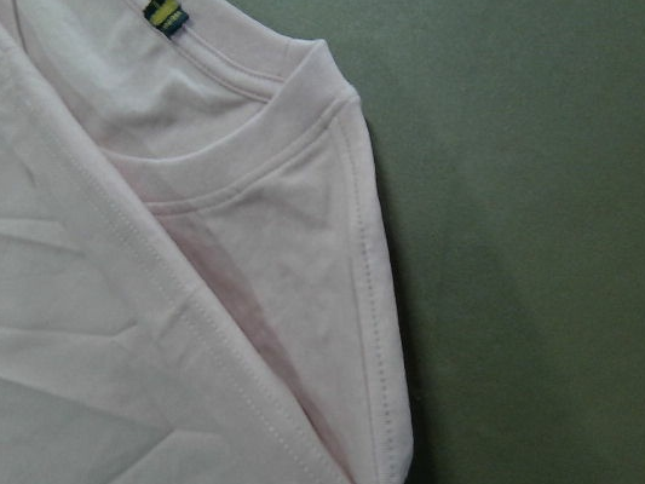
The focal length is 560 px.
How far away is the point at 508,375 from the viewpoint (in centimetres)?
17.1

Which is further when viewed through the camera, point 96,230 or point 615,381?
point 96,230

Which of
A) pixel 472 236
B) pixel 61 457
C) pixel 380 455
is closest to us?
pixel 380 455

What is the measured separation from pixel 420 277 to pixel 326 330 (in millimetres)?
36

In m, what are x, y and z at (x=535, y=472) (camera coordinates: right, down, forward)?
(0.064, 0.070, 0.167)

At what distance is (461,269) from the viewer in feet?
0.58

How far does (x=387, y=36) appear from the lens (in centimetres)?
19.0

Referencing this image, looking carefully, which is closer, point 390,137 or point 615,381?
point 615,381

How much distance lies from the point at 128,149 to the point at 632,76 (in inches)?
6.75

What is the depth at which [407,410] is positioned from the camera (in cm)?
16.2

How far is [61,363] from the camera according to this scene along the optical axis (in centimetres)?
21.0

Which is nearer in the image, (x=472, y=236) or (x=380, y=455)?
(x=380, y=455)

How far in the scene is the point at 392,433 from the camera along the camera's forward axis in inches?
6.22

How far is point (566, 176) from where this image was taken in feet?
0.56

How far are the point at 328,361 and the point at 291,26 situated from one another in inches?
4.62

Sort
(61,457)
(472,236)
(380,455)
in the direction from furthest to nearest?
1. (61,457)
2. (472,236)
3. (380,455)

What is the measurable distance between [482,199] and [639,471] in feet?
0.30

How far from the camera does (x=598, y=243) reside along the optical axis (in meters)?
0.17

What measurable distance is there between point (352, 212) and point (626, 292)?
86mm

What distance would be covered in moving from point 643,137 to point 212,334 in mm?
149

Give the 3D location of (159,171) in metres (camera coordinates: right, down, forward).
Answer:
(-0.060, -0.026, 0.206)

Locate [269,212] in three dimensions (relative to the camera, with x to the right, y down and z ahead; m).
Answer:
(-0.018, -0.010, 0.194)

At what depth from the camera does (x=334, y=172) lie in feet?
0.62
